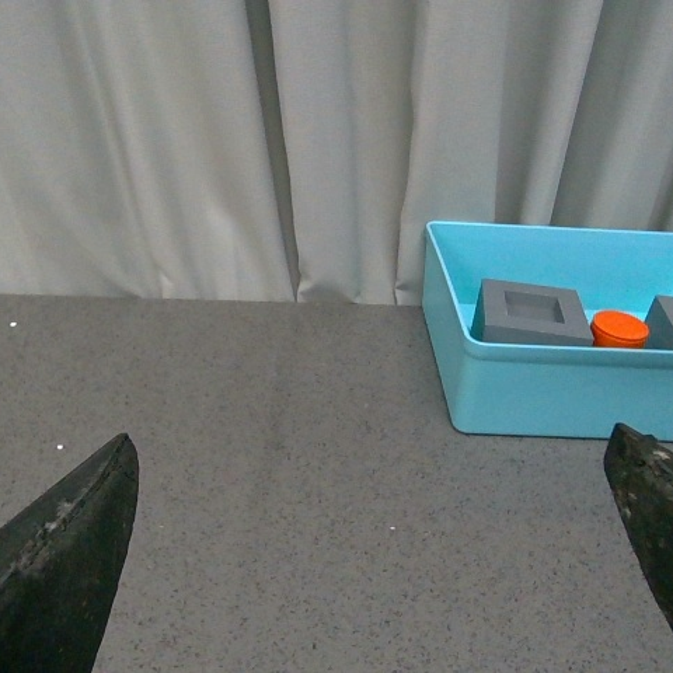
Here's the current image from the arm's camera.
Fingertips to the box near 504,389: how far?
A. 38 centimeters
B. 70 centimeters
A
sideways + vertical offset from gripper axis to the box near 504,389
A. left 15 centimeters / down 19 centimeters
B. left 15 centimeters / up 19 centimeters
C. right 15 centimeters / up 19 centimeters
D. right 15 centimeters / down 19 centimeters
D
